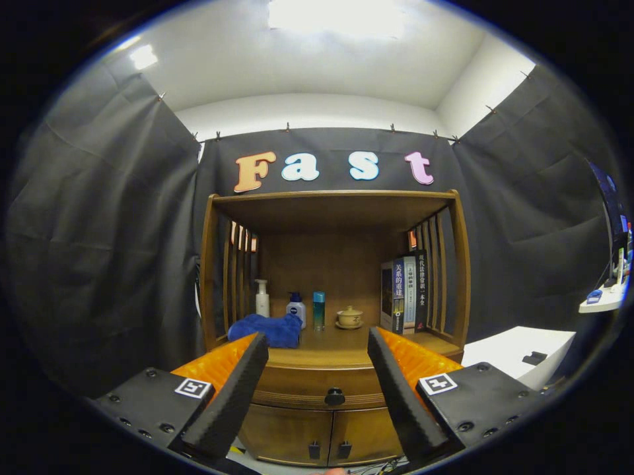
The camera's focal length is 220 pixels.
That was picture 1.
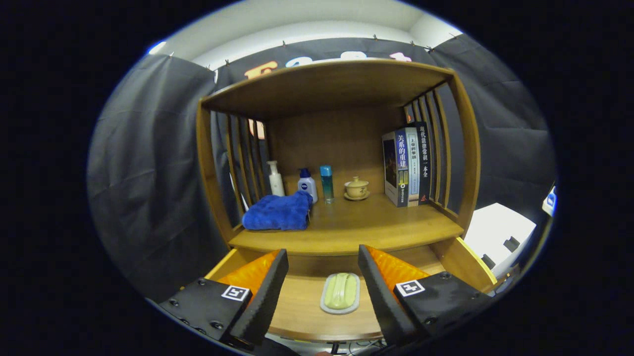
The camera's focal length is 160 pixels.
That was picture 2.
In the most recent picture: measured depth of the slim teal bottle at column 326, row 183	21.9 inches
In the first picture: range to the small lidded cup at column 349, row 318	24.9 inches
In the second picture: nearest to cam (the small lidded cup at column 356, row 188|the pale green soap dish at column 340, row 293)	the pale green soap dish
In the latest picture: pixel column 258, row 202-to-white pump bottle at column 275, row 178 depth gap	5.2 inches
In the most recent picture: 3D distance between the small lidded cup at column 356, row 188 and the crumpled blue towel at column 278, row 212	11.0 inches
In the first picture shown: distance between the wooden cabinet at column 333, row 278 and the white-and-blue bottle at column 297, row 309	7.4 inches
